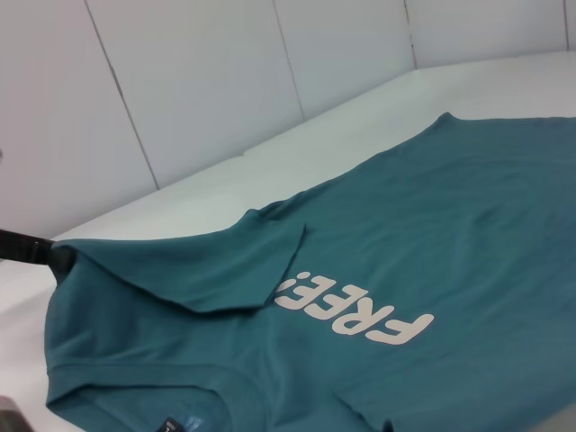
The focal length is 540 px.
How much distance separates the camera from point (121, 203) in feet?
3.237

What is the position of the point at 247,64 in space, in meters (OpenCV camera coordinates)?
(-0.091, -0.310, 1.105)

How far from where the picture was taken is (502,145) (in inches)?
28.87

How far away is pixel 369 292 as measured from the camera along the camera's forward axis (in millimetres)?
474

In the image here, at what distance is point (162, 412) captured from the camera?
1.276ft

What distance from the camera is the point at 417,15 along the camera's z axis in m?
1.320

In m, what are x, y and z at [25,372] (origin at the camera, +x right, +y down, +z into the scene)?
(-0.247, 0.142, 0.508)

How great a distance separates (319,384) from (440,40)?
1127mm

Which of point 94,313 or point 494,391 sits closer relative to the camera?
point 494,391

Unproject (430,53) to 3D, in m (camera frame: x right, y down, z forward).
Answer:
(0.336, -0.403, 1.345)

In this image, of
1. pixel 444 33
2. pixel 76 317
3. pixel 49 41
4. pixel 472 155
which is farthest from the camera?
pixel 444 33

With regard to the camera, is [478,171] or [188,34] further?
[188,34]

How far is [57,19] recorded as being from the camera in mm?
874

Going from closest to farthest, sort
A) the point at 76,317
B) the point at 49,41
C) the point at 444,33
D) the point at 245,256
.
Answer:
the point at 76,317, the point at 245,256, the point at 49,41, the point at 444,33

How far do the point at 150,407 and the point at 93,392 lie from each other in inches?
2.43

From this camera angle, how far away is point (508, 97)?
94.5 centimetres

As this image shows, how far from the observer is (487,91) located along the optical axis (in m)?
1.021

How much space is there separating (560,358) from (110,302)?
0.366 meters

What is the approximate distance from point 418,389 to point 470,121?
622 mm

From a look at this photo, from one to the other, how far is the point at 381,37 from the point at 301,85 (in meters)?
0.268

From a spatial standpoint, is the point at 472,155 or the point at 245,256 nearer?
the point at 245,256

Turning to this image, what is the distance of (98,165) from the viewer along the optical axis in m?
0.951

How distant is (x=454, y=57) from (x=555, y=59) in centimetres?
26.6
